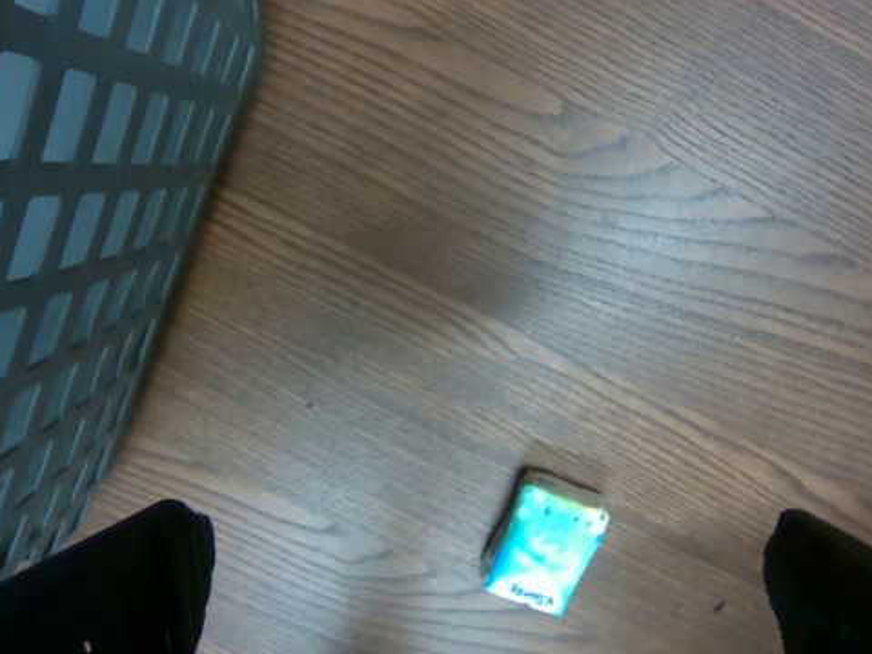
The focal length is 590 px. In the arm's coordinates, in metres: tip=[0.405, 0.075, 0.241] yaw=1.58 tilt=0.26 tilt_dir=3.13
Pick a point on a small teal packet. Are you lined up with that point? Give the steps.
Small teal packet: pixel (547, 541)
Where the gripper would land: (479, 301)
Error right in the picture ≈ 0.041 m
Error up in the picture ≈ -0.134 m
Picture right, in the arm's axes = (cos(yaw), sin(yaw)) = (cos(1.58), sin(1.58)) = (-0.009, 1.000)
Picture up, in the arm's axes = (-sin(yaw), cos(yaw)) = (-1.000, -0.009)
Move = error right × picture right + error up × picture up = 0.041 × (-0.009, 1.000) + (-0.134) × (-1.000, -0.009) = (0.134, 0.042) m
Goal = tip + move = (0.405, 0.075) + (0.134, 0.042) = (0.539, 0.117) m
Distance to move = √(0.134² + 0.042²) = 0.140 m
Lined up (within 0.02 m)? 0.140 ≥ 0.02, so no
